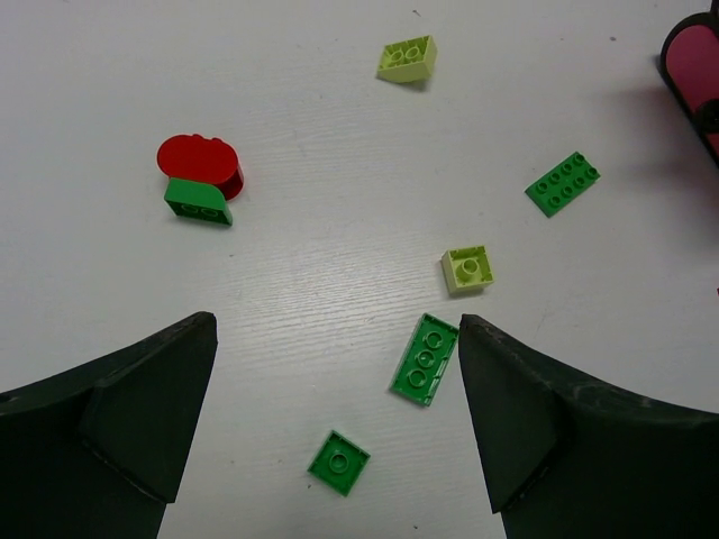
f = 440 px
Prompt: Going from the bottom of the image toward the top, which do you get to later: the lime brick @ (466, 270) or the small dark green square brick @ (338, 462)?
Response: the lime brick

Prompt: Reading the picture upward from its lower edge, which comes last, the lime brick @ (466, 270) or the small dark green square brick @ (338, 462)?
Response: the lime brick

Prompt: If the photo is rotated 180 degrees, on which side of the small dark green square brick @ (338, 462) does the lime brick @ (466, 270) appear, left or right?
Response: left

